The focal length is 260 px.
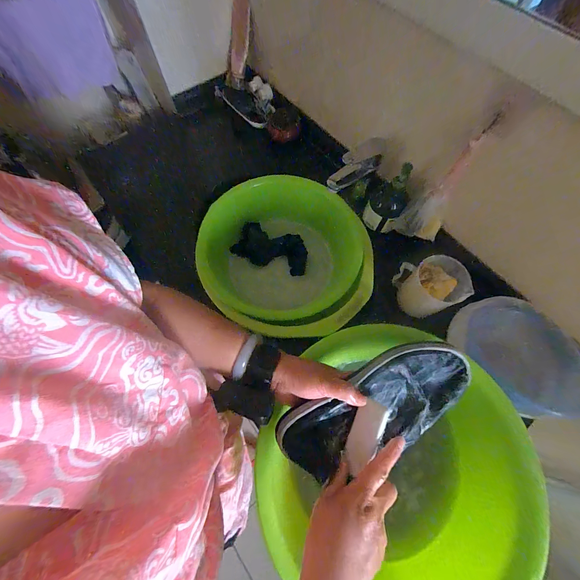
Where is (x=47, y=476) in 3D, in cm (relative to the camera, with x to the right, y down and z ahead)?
(-14.0, 10.8, 15.0)

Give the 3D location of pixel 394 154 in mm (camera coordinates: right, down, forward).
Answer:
(199, -257, 495)

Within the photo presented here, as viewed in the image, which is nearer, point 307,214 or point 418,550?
point 418,550

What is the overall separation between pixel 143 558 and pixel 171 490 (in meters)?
0.050

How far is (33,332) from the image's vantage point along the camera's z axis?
16.8cm

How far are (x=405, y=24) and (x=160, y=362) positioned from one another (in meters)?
0.422

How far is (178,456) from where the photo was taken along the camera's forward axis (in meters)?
0.234

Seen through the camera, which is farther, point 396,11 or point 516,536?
point 516,536

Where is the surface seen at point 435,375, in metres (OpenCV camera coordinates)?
(0.194, 0.113, 0.346)

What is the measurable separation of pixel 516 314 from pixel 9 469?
2.554ft

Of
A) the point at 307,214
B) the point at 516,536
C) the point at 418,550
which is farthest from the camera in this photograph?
the point at 307,214

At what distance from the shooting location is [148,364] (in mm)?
234

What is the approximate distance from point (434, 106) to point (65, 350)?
1.802ft

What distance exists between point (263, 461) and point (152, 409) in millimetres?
199

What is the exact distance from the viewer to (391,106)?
40.2 cm

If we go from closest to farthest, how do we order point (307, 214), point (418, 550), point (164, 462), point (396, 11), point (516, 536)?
point (164, 462)
point (396, 11)
point (516, 536)
point (418, 550)
point (307, 214)

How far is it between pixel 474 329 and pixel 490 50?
52.0 centimetres

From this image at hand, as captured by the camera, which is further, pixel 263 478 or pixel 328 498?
pixel 263 478

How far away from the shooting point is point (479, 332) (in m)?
0.608

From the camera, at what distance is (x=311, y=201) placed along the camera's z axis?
601 mm

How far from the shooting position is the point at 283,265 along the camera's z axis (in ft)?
2.234

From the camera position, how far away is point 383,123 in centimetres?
43.4

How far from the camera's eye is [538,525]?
33.5cm
